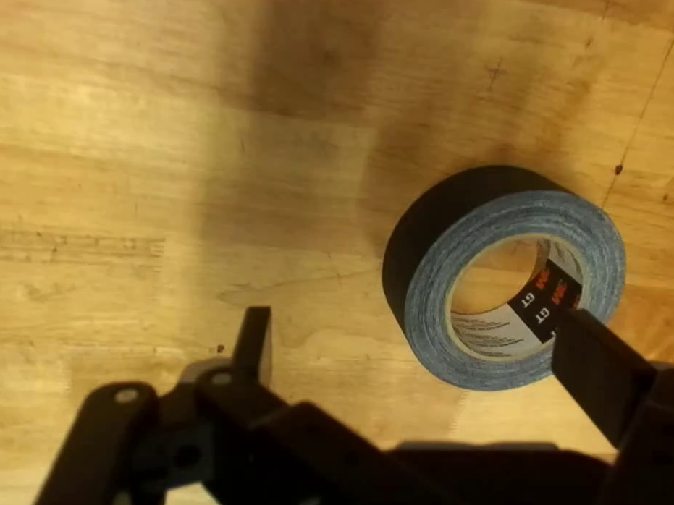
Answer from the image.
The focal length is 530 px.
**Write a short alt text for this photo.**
A roll of dark tape lies on a wooden surface beside a black gripper.

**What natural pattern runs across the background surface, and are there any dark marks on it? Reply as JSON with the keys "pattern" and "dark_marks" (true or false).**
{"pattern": "wood grain", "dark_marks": true}

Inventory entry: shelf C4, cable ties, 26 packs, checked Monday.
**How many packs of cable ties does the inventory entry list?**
26 packs

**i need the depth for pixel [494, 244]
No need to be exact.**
Looking through the camera, pixel [494, 244] is about 28 cm away.

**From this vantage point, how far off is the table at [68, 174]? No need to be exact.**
The table at [68, 174] has a depth from the camera of 27 cm.

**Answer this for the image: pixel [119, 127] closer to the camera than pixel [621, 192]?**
Yes

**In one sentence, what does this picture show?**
Seen from above, a roll of black tape with a printed 3M label inside its core rests on a light wooden surface, with dark gripper parts along the bottom and right edges.

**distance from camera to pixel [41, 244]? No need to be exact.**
The range from the camera to pixel [41, 244] is 29 cm.

